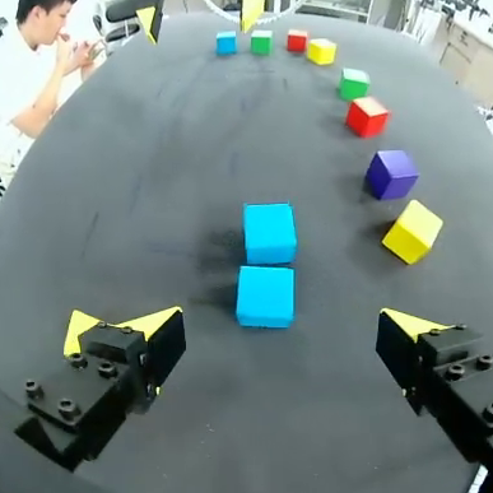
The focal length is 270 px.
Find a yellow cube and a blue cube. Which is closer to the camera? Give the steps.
Yellow cube: at (410, 237), depth ≈ 17.4 cm
Blue cube: at (265, 288), depth ≈ 14.7 cm
Depths: 14.7 < 17.4
Answer: blue cube
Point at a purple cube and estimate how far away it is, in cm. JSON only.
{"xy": [390, 173], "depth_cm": 20.1}
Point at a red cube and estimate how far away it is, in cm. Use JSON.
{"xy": [367, 116], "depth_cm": 24.7}
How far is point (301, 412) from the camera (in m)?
0.131
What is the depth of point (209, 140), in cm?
25.0
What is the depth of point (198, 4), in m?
1.926
